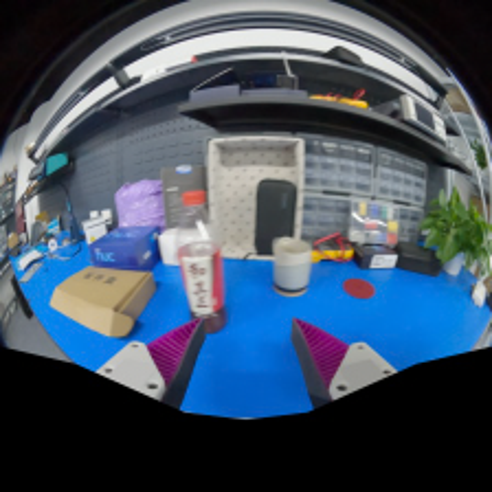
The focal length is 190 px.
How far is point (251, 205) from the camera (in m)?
0.69
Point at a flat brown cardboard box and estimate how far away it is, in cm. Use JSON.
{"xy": [102, 299], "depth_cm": 31.7}
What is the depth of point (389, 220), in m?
0.65
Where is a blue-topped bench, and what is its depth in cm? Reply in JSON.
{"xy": [264, 330], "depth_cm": 36.1}
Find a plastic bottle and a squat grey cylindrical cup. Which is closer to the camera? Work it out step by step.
Plastic bottle: pixel (203, 277), depth ≈ 30.4 cm
Squat grey cylindrical cup: pixel (293, 269), depth ≈ 43.7 cm
Compare the depths: 30.4 < 43.7
Closer to the camera: plastic bottle
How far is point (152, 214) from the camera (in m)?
0.74
